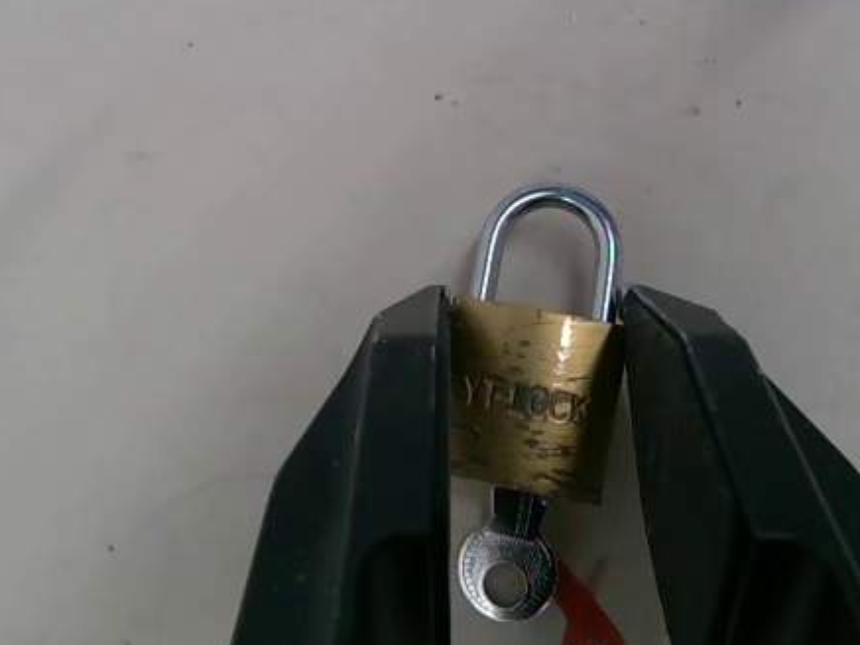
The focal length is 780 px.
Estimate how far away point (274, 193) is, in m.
0.116
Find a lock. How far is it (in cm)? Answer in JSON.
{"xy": [534, 370], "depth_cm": 10.0}
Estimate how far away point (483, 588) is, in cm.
9.8
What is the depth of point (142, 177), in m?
0.120
